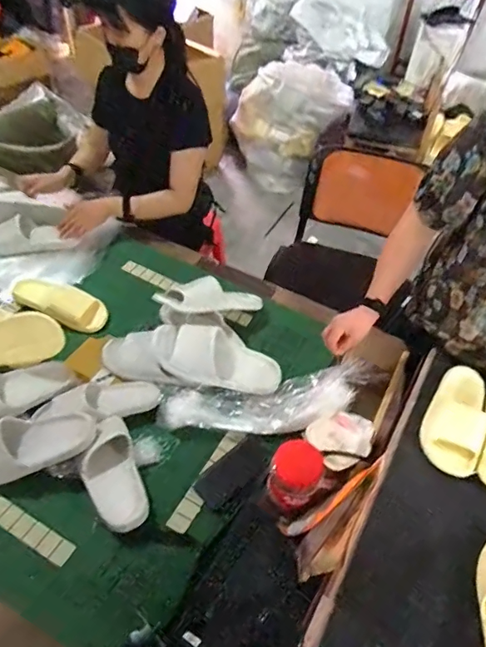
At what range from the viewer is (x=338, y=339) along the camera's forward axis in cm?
103.7

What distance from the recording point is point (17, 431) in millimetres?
876

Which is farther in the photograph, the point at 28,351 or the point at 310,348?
the point at 310,348

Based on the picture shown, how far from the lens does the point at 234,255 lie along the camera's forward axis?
2664 mm

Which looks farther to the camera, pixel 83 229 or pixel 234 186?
pixel 234 186

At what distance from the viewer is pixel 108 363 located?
1.033 meters

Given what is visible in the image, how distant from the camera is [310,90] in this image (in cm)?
254.9

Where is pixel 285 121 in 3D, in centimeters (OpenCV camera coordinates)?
(22.0, -105.4, 249.5)

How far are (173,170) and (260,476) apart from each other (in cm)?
87.0

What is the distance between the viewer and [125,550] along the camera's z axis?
0.816 metres

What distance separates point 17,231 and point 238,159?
64.90 inches

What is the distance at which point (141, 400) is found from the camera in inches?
38.89

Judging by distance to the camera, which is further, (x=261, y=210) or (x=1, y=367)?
(x=261, y=210)

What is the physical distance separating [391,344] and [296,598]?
2.204ft

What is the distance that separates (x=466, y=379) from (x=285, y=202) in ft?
5.872

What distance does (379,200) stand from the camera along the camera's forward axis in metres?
2.172

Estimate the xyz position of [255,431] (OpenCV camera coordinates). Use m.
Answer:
(0.027, 0.226, 0.975)

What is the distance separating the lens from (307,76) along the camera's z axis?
245.9 cm

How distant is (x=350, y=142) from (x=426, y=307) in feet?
5.692

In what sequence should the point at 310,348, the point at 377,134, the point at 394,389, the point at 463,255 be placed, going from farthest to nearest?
the point at 377,134, the point at 310,348, the point at 394,389, the point at 463,255

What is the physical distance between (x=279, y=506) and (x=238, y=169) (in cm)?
214.1

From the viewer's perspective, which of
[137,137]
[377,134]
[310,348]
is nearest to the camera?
[310,348]

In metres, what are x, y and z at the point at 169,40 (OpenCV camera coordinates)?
(-0.184, -0.709, 1.210)
